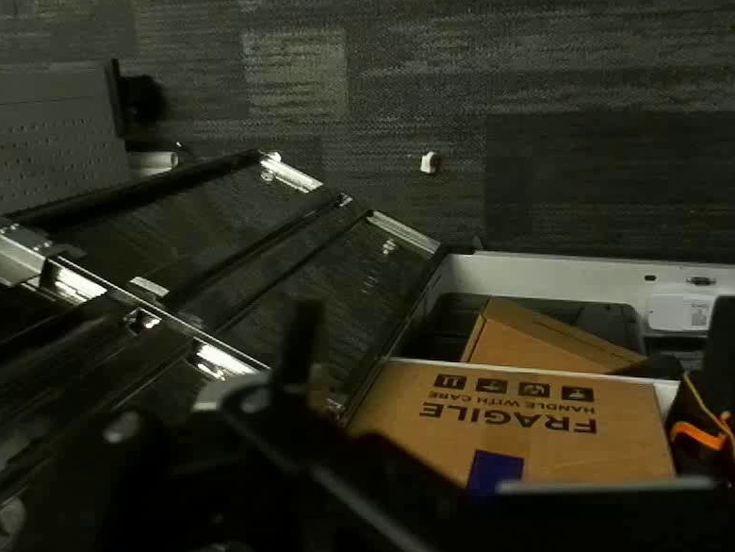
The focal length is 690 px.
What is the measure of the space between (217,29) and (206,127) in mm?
186

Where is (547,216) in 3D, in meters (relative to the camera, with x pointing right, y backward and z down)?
(0.336, -1.278, -0.111)

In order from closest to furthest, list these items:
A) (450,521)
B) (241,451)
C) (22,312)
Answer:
(450,521) < (241,451) < (22,312)

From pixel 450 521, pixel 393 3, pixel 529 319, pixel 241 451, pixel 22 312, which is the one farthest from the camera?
pixel 393 3

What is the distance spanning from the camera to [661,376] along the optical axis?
804 mm

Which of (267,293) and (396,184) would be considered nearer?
(267,293)

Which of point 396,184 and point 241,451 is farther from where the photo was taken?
point 396,184

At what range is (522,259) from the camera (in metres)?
1.189

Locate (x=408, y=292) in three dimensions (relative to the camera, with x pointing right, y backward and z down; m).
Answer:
(0.058, -0.961, 0.023)

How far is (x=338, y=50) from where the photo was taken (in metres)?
1.294

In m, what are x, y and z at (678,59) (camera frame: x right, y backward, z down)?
(0.521, -1.139, -0.361)

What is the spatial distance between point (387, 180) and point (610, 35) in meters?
0.467

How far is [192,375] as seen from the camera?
62.2 cm

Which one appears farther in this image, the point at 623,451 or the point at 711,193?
the point at 711,193

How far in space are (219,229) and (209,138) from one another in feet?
1.934

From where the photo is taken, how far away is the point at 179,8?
1364 mm

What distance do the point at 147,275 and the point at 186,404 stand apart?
0.188 m

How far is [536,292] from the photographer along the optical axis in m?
1.192

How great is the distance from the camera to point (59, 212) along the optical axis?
0.750 metres

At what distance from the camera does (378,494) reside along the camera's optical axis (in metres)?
0.084

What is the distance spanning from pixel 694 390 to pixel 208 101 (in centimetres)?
106.3

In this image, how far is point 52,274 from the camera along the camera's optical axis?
26.30 inches

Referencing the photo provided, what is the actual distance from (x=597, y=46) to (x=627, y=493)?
1208 millimetres
